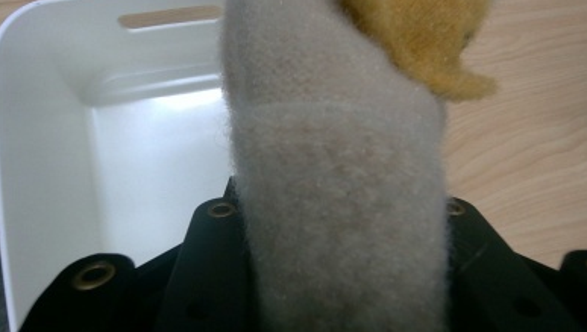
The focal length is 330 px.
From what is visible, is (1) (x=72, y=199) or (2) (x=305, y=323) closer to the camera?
(2) (x=305, y=323)

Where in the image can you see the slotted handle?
(169, 17)

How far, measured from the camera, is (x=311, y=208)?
6.1 centimetres

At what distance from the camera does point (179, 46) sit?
27.0 centimetres

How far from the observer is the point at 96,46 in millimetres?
245

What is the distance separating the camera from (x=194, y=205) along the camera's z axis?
28.1cm

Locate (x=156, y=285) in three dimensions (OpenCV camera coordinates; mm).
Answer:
(-31, 27, 74)

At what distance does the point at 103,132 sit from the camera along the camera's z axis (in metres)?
0.278

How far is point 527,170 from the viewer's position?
0.323m

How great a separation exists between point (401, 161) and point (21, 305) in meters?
0.225

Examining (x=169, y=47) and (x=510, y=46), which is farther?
(x=510, y=46)

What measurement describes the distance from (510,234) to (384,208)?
1.056 feet

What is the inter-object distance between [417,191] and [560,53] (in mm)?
402

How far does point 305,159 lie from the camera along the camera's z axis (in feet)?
0.205

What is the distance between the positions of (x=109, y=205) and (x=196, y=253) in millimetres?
242

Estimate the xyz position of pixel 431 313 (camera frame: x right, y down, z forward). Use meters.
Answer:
(0.026, 0.027, 0.061)

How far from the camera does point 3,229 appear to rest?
18.0cm
